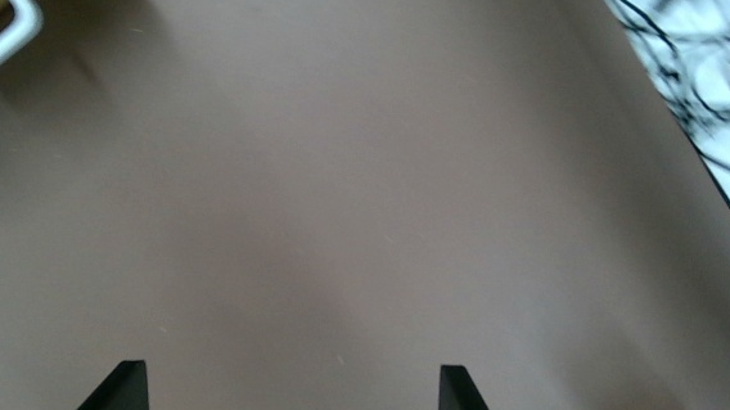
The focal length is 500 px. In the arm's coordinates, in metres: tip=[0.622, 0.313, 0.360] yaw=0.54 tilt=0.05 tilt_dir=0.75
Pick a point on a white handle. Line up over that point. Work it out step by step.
White handle: pixel (26, 23)
Spot straight below the gripper: (299, 216)
Error right in the image ≈ -0.192 m
Error up in the image ≈ 0.165 m
Image right, in the arm's axes = (cos(yaw), sin(yaw)) = (cos(0.54), sin(0.54)) = (0.858, 0.514)
Image up, in the arm's axes = (-sin(yaw), cos(yaw)) = (-0.514, 0.858)
Move = error right · image right + error up · image up = -0.192 · (0.858, 0.514) + 0.165 · (-0.514, 0.858) = (-0.250, 0.043) m
Target = tip + move = (0.622, 0.313) + (-0.250, 0.043) = (0.372, 0.356) m
Distance to move = √((-0.250)² + 0.043²) = 0.254 m
Lined up before moving (within 0.02 m)? 0.254 ≥ 0.02, so no
